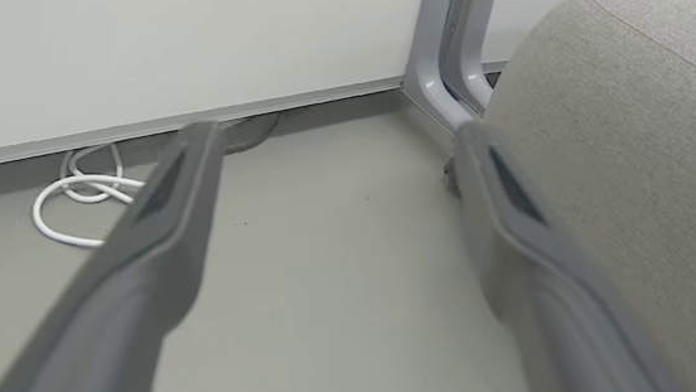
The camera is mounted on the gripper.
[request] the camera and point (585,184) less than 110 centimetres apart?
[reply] Yes.
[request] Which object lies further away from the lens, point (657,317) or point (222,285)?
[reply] Point (222,285).
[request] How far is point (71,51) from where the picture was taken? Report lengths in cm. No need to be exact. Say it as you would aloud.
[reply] Fifty-eight centimetres.
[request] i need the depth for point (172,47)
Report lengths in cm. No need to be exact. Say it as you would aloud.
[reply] Sixty-three centimetres.
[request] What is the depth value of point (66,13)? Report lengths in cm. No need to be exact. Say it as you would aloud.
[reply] Fifty-six centimetres.
